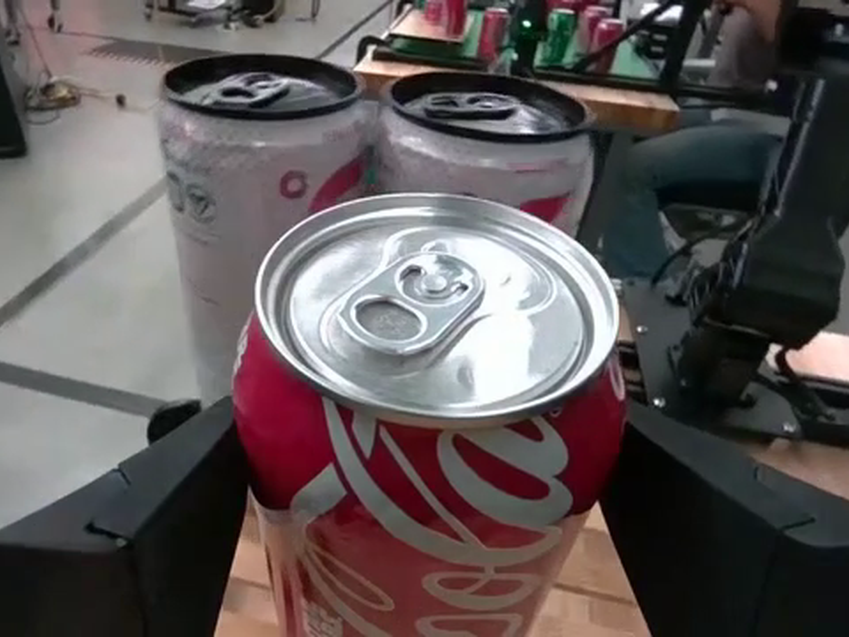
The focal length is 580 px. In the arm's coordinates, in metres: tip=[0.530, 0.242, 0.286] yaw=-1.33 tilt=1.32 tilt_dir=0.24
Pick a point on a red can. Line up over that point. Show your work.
Red can: at (435, 441)
Spot straight below the gripper: (420, 423)
Error right in the image ≈ -0.001 m
Error up in the image ≈ -0.026 m
Image right, in the arm's axes = (cos(yaw), sin(yaw)) = (cos(-1.33), sin(-1.33)) = (0.238, -0.971)
Image up, in the arm's axes = (-sin(yaw), cos(yaw)) = (0.971, 0.238)
Move = error right · image right + error up · image up = -0.001 · (0.238, -0.971) + (-0.026) · (0.971, 0.238) = (-0.025, -0.005) m
Goal = tip + move = (0.530, 0.242) + (-0.025, -0.005) = (0.505, 0.237) m
Length of the move = √((-0.025)² + (-0.005)²) = 0.025 m
Lined up already (within 0.02 m)? 0.025 ≥ 0.02, so no
